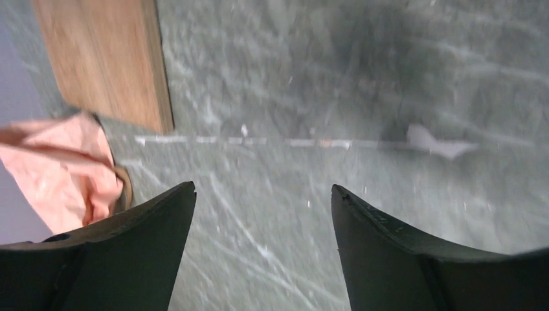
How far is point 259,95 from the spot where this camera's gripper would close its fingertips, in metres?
0.083

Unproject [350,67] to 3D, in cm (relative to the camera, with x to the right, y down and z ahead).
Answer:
(4.4, -5.1, 16.0)

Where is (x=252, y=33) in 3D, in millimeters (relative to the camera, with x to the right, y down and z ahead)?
(-15, -84, 188)

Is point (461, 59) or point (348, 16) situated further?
point (348, 16)

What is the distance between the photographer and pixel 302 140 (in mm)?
197

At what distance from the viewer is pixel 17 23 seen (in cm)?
39.7

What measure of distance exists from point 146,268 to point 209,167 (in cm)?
17.7

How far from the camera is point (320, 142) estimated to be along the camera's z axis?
189mm

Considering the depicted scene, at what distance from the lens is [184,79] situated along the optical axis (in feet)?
0.796

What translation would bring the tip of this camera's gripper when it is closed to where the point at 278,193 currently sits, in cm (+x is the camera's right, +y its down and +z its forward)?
(1.0, 1.2, 8.0)

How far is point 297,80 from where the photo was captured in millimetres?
182

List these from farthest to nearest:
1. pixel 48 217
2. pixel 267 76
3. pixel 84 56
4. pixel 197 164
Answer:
pixel 48 217 → pixel 84 56 → pixel 197 164 → pixel 267 76

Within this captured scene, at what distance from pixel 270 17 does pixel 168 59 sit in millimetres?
116

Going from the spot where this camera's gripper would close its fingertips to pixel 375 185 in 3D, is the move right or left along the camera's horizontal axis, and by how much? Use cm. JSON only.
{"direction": "right", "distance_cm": 7.1}

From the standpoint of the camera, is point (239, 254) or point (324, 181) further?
point (239, 254)

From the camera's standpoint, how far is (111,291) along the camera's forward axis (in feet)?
0.243

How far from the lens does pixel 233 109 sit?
0.223m

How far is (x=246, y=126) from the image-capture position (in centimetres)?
22.2

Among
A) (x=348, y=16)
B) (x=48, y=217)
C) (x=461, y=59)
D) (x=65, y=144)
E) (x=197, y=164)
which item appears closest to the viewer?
(x=461, y=59)

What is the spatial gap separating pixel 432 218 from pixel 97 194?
41.8cm

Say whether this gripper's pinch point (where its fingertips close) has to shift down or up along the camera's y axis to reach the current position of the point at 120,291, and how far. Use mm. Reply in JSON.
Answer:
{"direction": "down", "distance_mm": 20}

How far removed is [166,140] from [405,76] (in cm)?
23.5

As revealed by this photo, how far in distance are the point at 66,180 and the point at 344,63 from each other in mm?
396

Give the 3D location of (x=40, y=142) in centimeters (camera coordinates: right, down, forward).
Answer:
(-29.8, -1.8, 35.2)

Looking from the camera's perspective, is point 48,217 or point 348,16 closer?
point 348,16

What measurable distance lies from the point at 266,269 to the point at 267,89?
0.178 m

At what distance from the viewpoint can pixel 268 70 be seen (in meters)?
0.191
